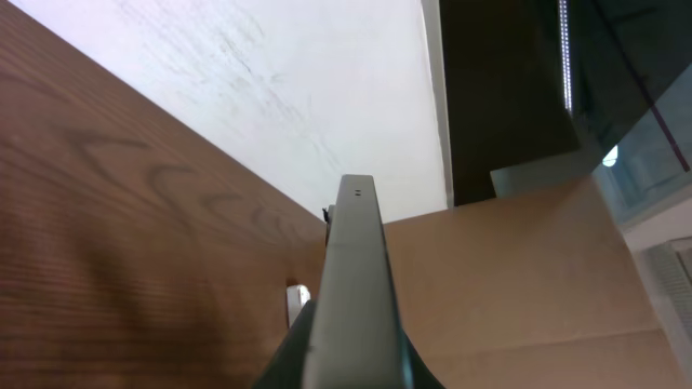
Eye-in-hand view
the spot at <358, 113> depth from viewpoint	55.7 centimeters
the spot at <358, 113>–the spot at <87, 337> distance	43.4 centimeters
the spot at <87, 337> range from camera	30.6 centimeters
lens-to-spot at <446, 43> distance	49.9 centimeters
